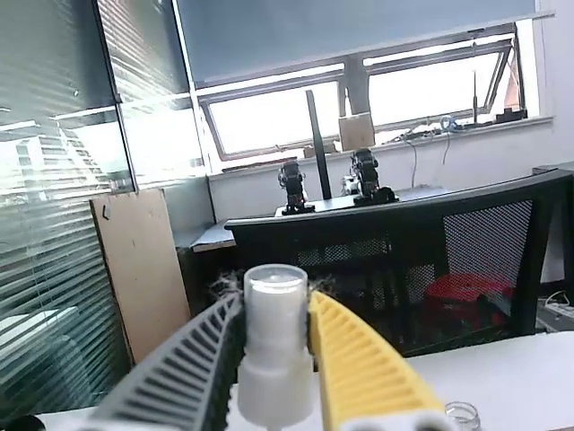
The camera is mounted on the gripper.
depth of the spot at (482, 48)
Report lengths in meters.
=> ~1.79m
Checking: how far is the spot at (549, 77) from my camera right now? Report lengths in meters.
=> ~1.74m
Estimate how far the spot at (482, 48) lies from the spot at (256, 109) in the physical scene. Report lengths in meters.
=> ~1.04m
